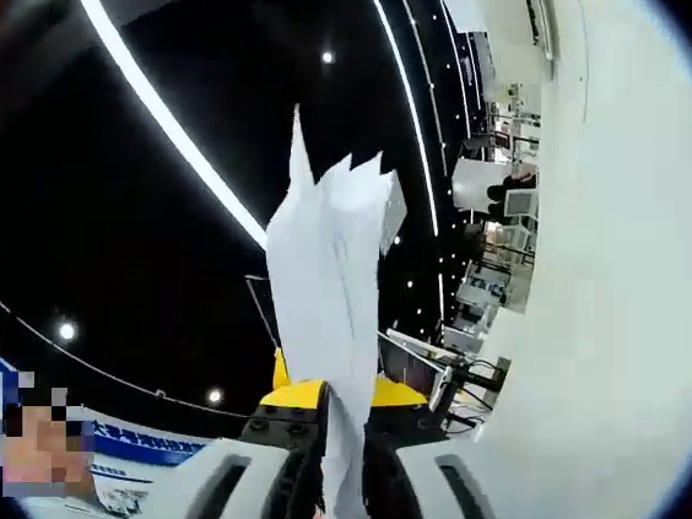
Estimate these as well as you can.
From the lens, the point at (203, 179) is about 59.5 inches away.
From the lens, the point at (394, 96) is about 136.5 inches away.
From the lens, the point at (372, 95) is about 123.0 inches away.
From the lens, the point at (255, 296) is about 35.1 inches away.
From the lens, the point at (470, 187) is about 214.7 inches away.
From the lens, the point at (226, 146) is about 79.4 inches away.
